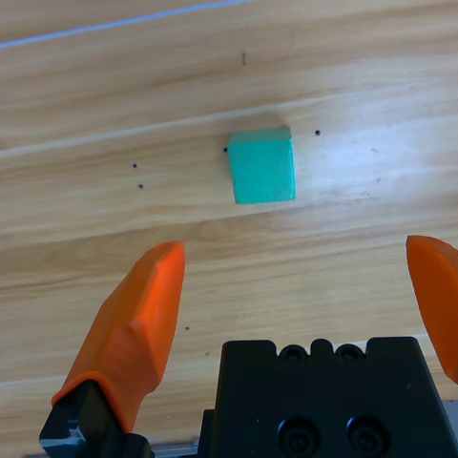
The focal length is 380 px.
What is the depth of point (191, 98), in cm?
25.9
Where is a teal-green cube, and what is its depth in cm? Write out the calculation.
Pixel: (260, 153)
Opposite edges: (231, 169), (293, 163)
Size in the image = √((293 - 231)² + (169 - 163)²) = 62 px
Actual size ≈ 3.9 cm
Depth = focal length × actual size / size in the image = 380 × 3.9 / 62 = 23.9 cm
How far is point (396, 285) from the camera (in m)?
0.32
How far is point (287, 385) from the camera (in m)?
0.07
